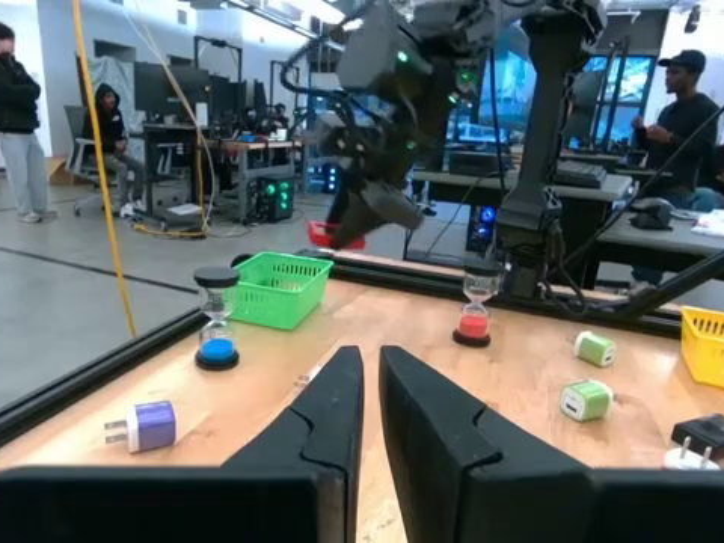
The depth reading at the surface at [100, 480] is 3 centimetres.
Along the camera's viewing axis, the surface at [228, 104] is 425 centimetres out.
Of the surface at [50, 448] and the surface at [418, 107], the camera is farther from the surface at [418, 107].
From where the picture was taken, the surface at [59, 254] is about 330 centimetres away.
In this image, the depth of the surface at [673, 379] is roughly 57 centimetres.
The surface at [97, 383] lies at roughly 43 centimetres from the camera.
